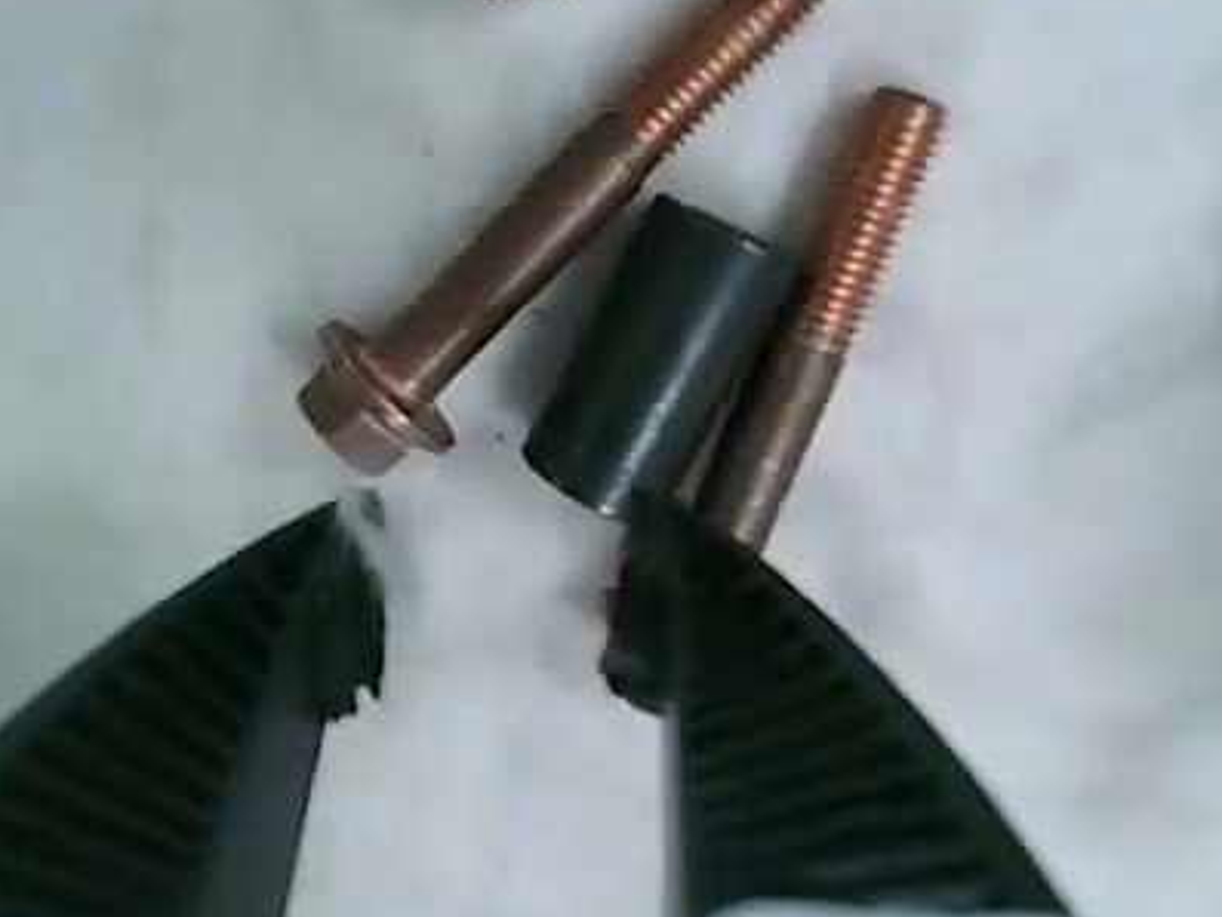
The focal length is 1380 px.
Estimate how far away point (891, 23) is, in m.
0.156
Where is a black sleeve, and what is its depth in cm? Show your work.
Location: (657, 352)
Opposite edges: (585, 507), (730, 225)
Apparent size = sqrt((730 - 585)^2 + (507 - 225)^2) = 317 px
Actual size: about 3.5 cm
Depth = focal length * actual size / apparent size = 1380 * 3.5 / 317 = 15.2 cm
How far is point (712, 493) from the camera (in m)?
0.162
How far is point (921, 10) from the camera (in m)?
0.156
